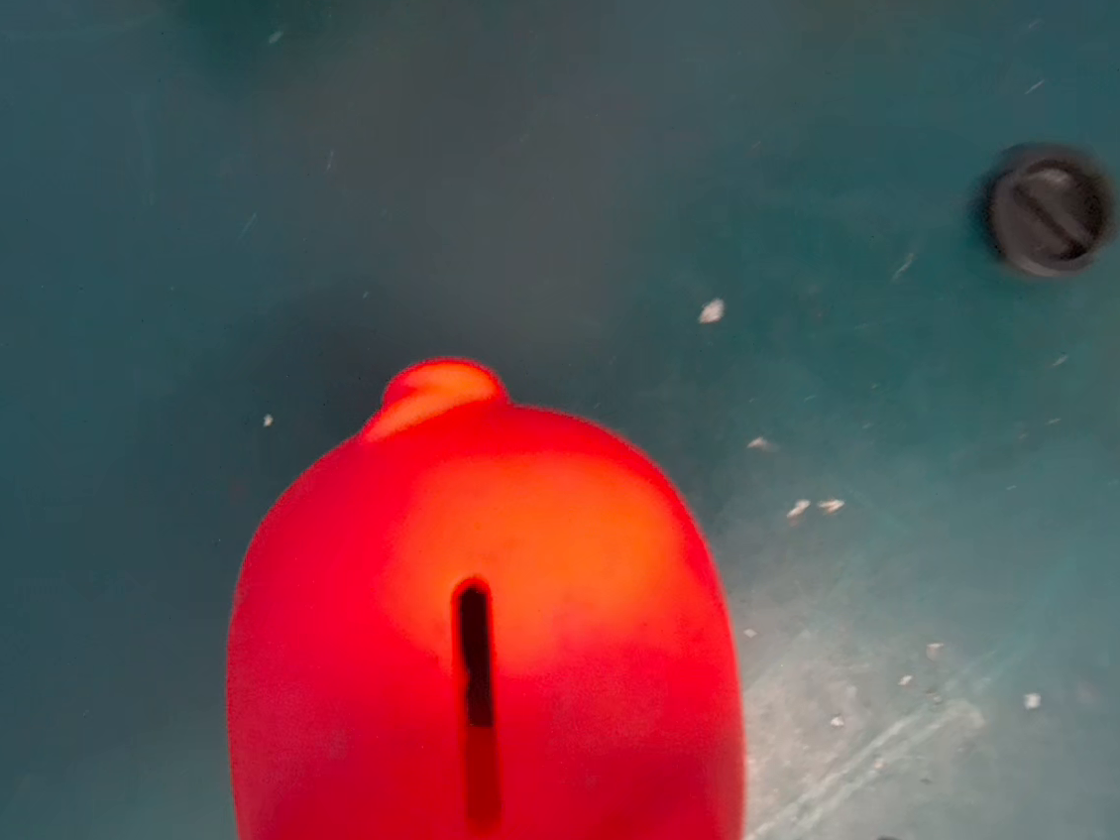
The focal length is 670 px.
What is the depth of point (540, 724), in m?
0.095
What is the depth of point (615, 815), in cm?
9.3
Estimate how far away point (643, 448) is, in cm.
19.2
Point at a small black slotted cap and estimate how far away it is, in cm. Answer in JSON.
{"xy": [1049, 197], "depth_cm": 19.1}
